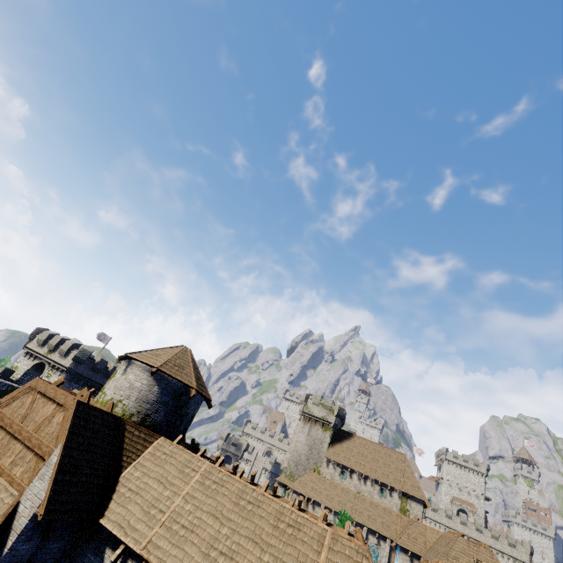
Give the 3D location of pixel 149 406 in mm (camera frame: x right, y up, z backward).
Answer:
(-7036, -6662, -14961)

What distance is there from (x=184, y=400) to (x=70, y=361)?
28.5 meters

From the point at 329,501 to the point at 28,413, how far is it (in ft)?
141

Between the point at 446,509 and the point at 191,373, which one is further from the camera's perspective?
the point at 446,509

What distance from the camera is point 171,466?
515 inches

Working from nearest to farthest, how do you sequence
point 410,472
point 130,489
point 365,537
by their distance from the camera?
point 130,489, point 365,537, point 410,472

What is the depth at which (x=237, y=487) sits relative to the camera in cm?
1231

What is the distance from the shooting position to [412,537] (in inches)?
1375

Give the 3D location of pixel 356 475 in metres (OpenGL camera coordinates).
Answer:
(11.75, -30.30, -43.97)

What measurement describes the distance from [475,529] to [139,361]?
8704 cm

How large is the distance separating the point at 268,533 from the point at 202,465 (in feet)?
13.5

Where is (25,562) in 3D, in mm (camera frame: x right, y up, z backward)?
(-8667, -9532, -9547)

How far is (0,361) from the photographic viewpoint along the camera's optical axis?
63.2 metres

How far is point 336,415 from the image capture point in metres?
49.7

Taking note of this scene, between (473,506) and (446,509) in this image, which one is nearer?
(446,509)

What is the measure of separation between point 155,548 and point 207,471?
3.08 meters

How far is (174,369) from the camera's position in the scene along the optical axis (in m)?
16.3

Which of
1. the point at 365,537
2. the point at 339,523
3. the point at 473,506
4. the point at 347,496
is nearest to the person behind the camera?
the point at 339,523

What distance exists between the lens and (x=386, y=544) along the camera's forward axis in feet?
120

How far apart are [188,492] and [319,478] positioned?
39.8m

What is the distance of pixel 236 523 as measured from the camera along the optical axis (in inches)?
434

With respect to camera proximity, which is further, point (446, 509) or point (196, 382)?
point (446, 509)

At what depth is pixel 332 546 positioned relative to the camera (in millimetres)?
10430
